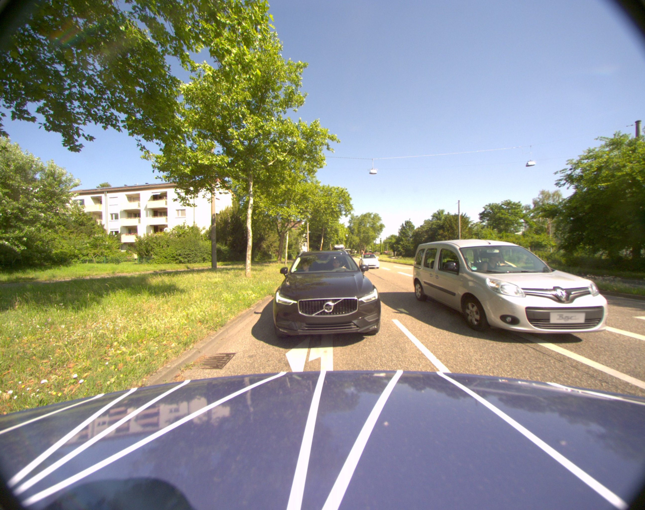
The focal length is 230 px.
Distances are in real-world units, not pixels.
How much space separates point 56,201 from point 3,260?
662 cm

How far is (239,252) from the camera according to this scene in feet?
126

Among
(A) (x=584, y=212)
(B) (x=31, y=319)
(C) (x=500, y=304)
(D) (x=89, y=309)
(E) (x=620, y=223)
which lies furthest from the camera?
(A) (x=584, y=212)

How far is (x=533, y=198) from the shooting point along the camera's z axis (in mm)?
52017

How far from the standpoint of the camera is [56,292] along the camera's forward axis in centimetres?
938

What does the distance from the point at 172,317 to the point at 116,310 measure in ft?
7.01

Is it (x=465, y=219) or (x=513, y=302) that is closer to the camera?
(x=513, y=302)

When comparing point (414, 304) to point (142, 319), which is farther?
point (414, 304)

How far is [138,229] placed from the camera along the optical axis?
3781cm

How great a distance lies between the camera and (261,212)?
25.2 m

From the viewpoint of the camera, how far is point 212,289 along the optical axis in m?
9.59

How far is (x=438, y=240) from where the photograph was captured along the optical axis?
47.3 metres

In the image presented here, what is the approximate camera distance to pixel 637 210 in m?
12.6

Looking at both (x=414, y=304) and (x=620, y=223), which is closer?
(x=414, y=304)

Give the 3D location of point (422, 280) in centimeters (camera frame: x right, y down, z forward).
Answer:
(281, 64, 642)

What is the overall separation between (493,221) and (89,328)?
6167cm

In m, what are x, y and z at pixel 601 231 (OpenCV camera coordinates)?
(17.99, -1.65, 14.67)

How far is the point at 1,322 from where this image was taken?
16.7 ft

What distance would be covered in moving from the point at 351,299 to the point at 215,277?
12267 millimetres

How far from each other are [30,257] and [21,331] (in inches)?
808

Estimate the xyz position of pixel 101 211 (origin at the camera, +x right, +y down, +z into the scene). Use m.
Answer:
(-38.84, -8.09, 39.62)

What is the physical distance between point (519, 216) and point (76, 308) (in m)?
62.7

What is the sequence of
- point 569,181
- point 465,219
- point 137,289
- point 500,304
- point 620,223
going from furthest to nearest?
point 465,219
point 569,181
point 620,223
point 137,289
point 500,304
